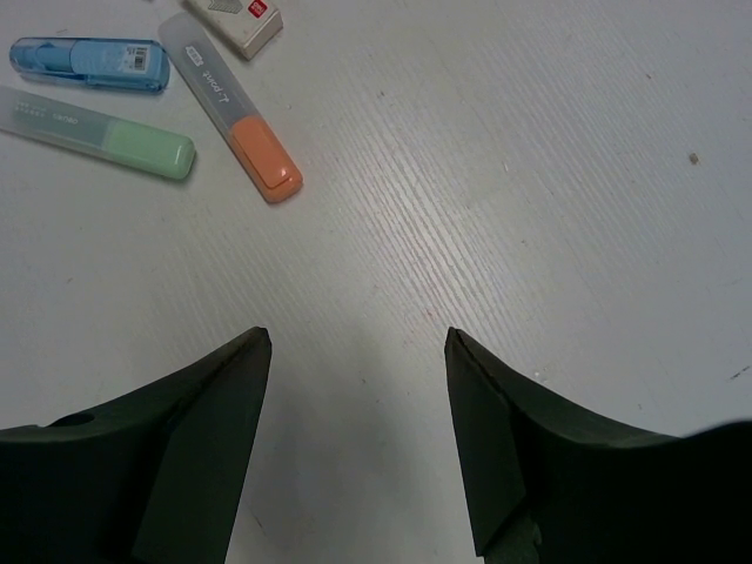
Input: What advance is still needed to bring the fingertips level with the white block at column 242, row 18?
(A) 191 mm
(B) 300 mm
Output: A
Input: Based on this wrist cam shot, is the white block at column 242, row 18 left of where the TCP is now?
(A) No
(B) Yes
Output: B
Input: Say how far the tool tip is from the blue capsule at column 89, row 61.
(A) 163 mm
(B) 231 mm
Output: B
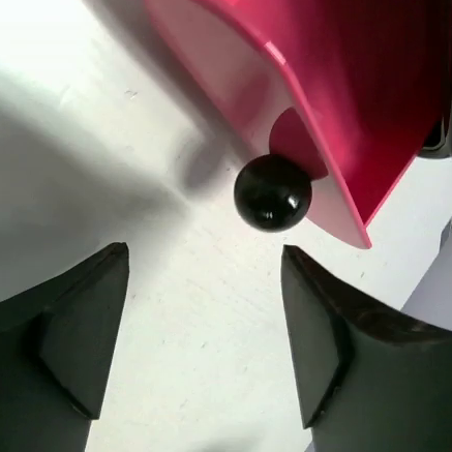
Input: What advance is still needed to bring the fingertips level with the little round black knob at column 272, row 191?
(A) 34 mm
(B) 19 mm
Output: B
Input: Based on this wrist cam shot, is the little round black knob at column 272, row 191 left of where the TCP is now?
(A) Yes
(B) No
Output: B
